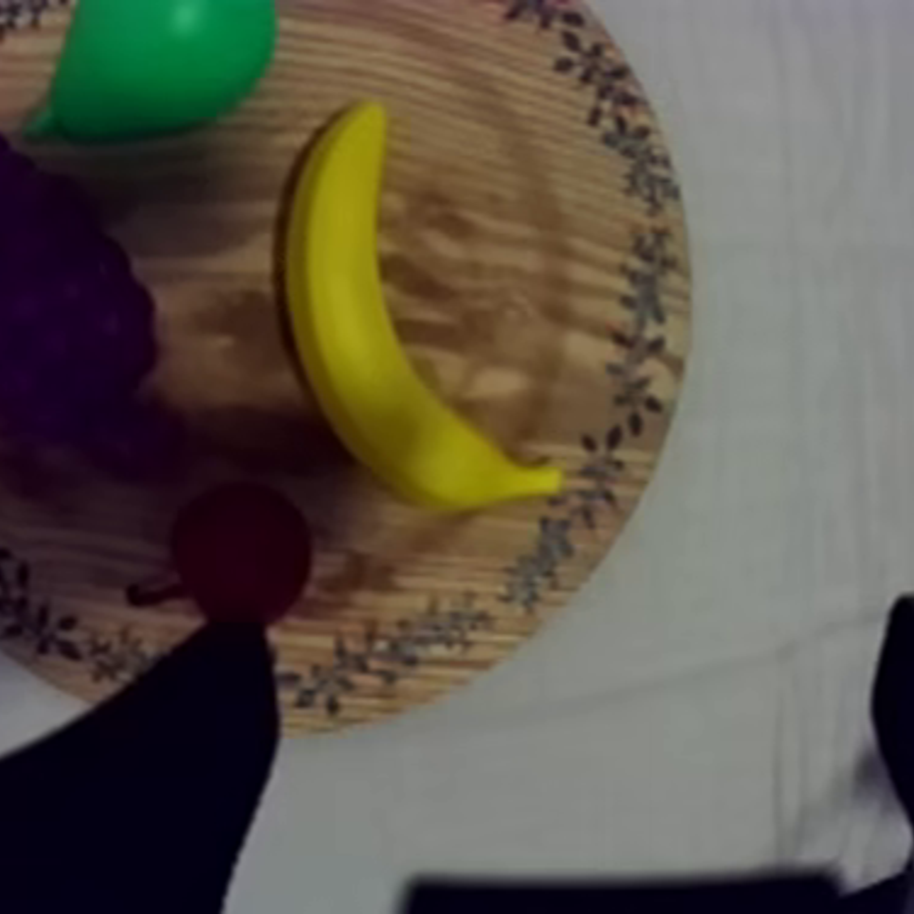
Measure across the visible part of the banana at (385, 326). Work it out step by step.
Physical span ≈ 14.2 cm
Endpoints: (306, 164), (472, 505)
Apparent span = sqrt((472 - 306)^2 + (505 - 164)^2) = 379 px
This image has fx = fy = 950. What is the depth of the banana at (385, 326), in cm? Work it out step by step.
Depth = focal length * physical span / apparent span = 950 * 14.2 / 379 = 35.6 cm
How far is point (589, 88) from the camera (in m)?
0.377
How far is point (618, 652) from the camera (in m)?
0.403
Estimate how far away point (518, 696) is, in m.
0.387
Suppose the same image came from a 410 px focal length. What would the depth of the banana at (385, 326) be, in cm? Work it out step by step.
Depth = focal length * physical span / apparent span = 410 * 14.2 / 379 = 15.4 cm
